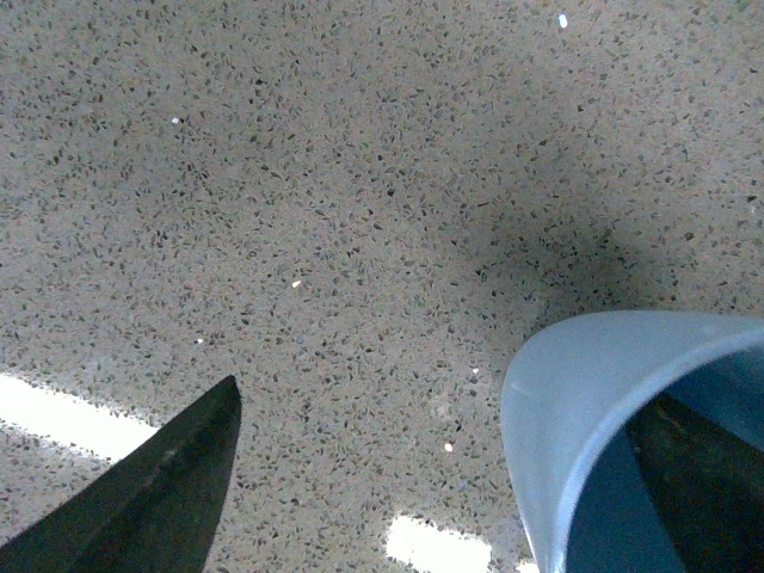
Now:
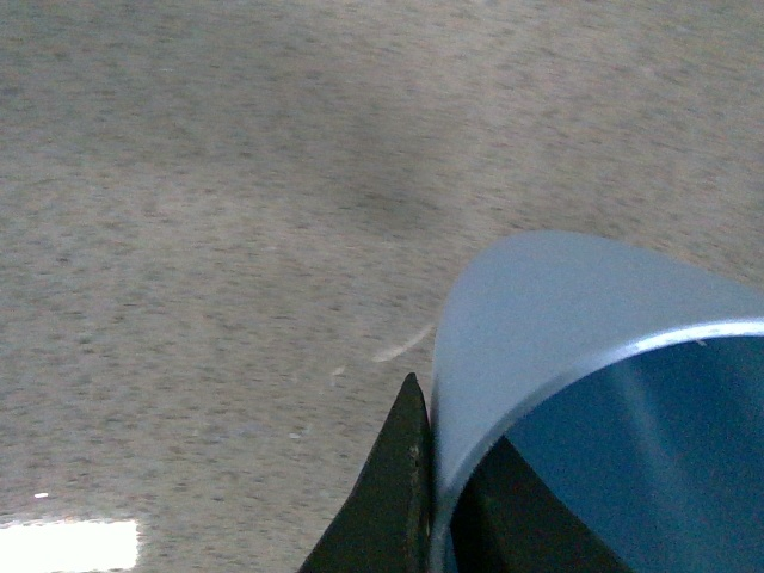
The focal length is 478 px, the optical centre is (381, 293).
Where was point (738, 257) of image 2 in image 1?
out of view
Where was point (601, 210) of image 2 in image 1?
out of view
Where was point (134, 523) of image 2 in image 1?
out of view
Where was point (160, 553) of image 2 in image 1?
out of view
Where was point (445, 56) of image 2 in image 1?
out of view
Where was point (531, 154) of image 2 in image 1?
out of view
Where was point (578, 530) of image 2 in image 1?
on the gripper
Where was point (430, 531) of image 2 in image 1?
on the gripper
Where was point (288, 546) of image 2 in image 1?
out of view
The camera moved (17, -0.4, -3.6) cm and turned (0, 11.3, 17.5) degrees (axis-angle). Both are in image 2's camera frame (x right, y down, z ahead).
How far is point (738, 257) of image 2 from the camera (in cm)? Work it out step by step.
In image 1: out of view, so can't triangulate
Depth: about 26.0 cm
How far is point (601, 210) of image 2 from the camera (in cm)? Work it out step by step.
In image 1: out of view, so can't triangulate
Depth: about 25.6 cm
